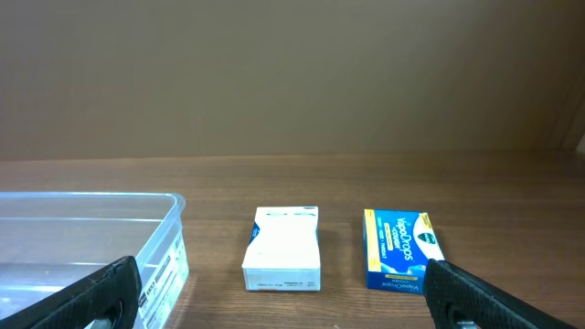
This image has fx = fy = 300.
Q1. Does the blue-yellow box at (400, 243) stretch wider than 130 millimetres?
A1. no

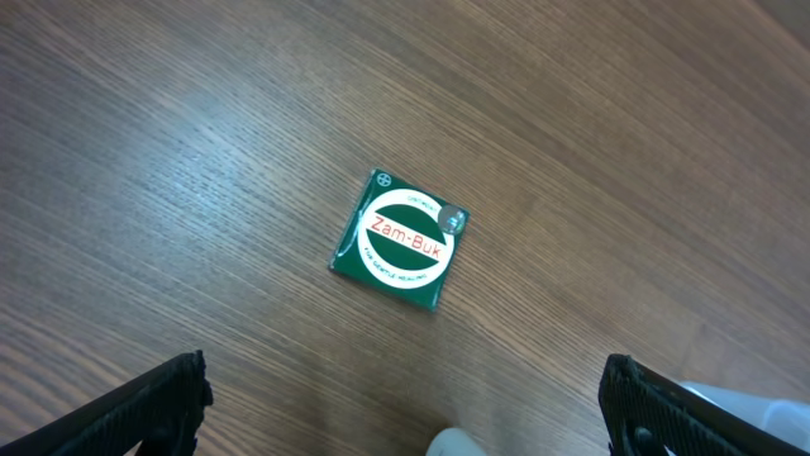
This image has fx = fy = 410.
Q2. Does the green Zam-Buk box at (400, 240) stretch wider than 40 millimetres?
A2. yes

